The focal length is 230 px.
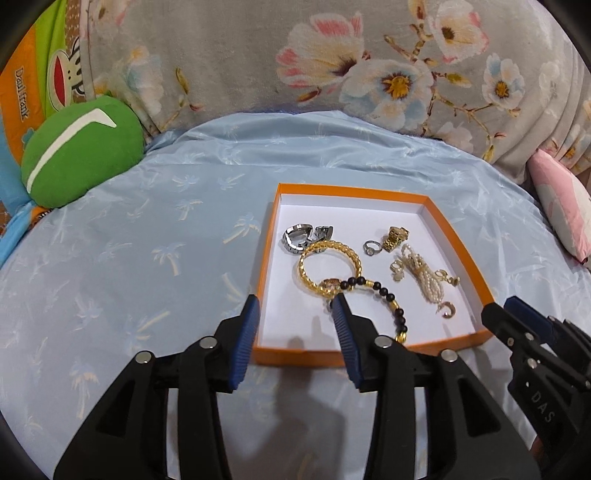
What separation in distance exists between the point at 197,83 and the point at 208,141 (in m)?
0.157

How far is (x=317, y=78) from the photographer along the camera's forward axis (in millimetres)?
388

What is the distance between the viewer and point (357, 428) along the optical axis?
0.341 ft

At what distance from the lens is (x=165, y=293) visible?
17.9 cm

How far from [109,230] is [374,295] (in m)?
0.341

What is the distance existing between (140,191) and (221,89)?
0.926ft

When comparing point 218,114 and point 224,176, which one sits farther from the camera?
point 218,114

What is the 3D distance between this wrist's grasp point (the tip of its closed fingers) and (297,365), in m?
0.050

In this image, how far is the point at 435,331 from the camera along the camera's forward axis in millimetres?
159

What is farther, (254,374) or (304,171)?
(304,171)

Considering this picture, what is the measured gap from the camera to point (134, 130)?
1.325ft

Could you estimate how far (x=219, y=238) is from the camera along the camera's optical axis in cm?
24.0

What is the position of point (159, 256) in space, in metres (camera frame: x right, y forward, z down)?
(-0.147, 0.214, 0.017)

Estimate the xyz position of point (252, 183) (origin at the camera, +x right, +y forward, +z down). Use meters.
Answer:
(-0.066, 0.337, -0.087)

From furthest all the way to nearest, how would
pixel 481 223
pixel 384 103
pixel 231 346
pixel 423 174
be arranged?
pixel 384 103 > pixel 423 174 > pixel 481 223 > pixel 231 346

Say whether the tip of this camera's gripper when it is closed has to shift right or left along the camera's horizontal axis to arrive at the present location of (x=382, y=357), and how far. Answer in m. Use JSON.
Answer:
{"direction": "right", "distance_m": 0.031}

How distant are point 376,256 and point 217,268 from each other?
162mm

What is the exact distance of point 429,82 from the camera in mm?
349

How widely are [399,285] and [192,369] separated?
0.629ft

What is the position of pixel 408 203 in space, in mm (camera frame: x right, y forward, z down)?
(156, 282, -51)

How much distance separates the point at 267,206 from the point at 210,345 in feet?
0.771

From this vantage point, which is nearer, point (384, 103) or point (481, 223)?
point (481, 223)

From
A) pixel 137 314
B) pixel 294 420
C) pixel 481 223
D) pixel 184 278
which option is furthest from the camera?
pixel 481 223

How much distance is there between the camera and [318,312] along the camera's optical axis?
176 millimetres

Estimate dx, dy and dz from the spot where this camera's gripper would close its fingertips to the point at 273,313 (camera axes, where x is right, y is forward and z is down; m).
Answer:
(-0.017, 0.043, 0.024)

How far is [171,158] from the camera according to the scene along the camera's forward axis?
1.248 feet

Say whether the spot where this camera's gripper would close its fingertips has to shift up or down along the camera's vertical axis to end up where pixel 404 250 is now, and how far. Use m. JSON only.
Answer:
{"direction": "up", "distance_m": 0.024}
